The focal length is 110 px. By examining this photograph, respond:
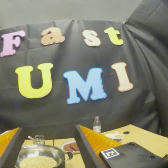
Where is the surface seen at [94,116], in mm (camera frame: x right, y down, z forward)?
(112, 323, 926)

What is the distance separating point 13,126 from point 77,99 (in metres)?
0.650

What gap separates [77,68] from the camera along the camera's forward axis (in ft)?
3.212

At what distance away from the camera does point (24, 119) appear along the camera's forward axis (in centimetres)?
76.6

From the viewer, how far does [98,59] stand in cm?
105.7

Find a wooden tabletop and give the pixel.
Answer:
(141, 141)

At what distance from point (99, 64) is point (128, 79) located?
36.9 centimetres

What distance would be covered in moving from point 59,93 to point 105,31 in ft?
3.390

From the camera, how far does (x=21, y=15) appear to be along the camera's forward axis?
1738 mm

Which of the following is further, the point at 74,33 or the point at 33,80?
the point at 74,33

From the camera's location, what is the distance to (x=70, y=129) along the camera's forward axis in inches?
33.81

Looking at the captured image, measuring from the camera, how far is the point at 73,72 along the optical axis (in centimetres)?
95.4

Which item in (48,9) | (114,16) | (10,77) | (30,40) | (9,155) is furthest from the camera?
(114,16)

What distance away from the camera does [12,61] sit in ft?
2.725

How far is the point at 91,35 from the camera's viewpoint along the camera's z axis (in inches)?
44.35

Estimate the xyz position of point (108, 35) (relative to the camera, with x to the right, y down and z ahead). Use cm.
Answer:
(35.8, -65.4, 119.2)

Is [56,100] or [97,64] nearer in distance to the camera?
[56,100]

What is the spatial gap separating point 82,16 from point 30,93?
8.394 ft

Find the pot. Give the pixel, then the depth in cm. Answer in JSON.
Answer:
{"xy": [39, 158], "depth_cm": 42.0}

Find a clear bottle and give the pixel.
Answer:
(97,124)

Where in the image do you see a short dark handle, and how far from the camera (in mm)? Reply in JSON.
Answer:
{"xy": [70, 155], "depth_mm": 412}
